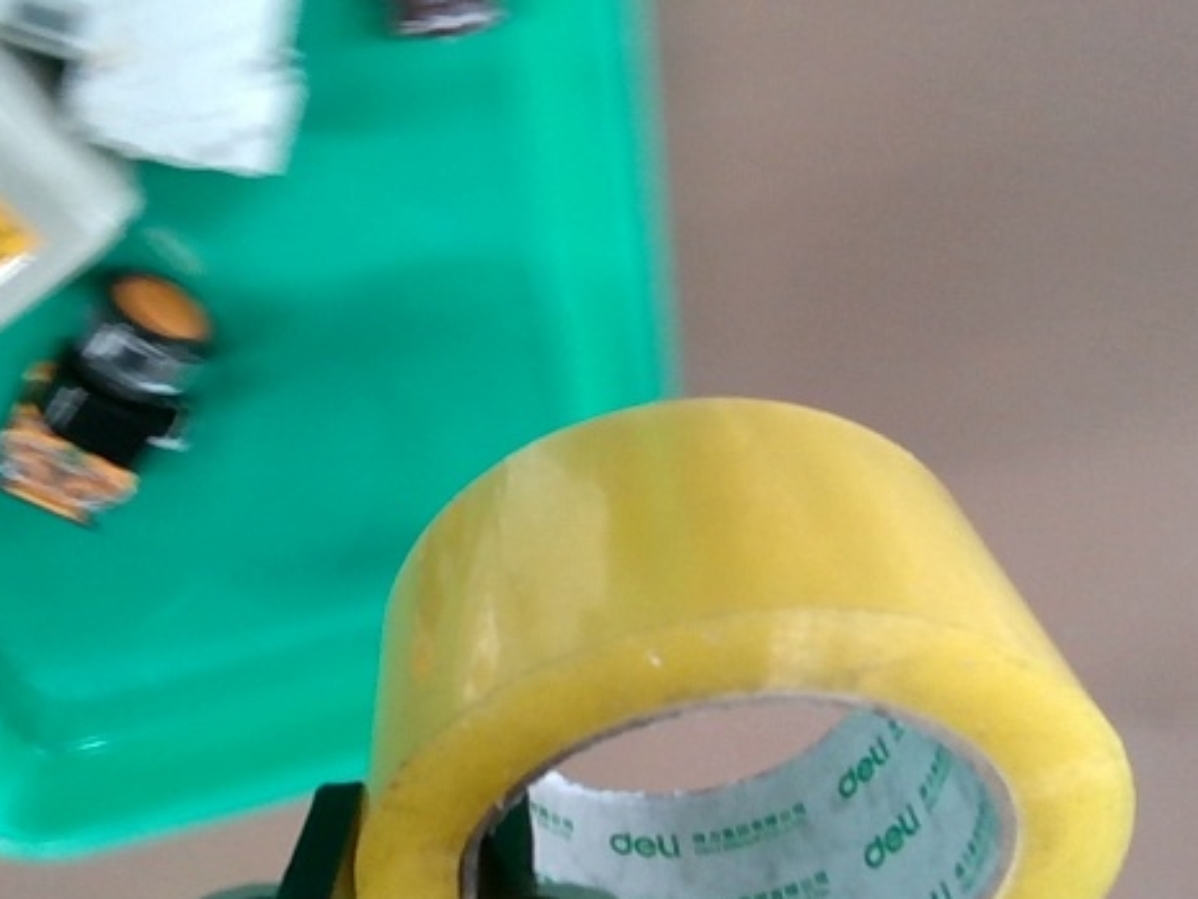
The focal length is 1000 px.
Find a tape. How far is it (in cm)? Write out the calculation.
Location: (675, 556)
Opposite edges: (379, 713), (1101, 717)
Apparent size = sqrt((1101 - 379)^2 + (717 - 713)^2) = 722 px
Actual size: about 9.1 cm
Depth = focal length * actual size / apparent size = 1000 * 9.1 / 722 = 12.6 cm
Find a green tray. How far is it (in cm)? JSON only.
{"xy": [435, 295], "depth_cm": 27.8}
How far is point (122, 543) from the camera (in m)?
0.310
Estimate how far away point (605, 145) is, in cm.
25.0
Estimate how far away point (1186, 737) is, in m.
0.492
